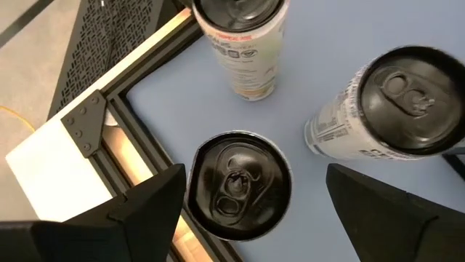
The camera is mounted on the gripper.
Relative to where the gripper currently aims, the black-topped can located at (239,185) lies 0.8 centimetres left and 0.5 centimetres down.
